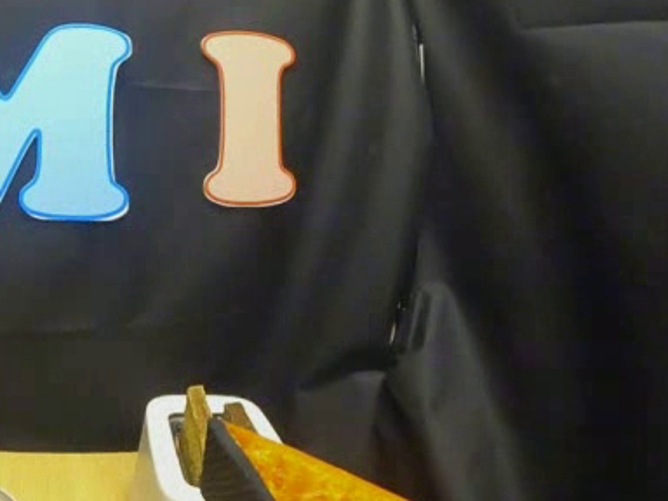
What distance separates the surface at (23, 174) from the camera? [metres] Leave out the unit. 0.620
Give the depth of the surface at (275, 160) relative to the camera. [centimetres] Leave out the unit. 84.5
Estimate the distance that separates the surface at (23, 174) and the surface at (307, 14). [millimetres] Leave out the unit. 556
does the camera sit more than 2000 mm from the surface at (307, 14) no
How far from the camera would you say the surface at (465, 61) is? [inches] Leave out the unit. 36.7
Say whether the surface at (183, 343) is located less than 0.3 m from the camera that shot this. no
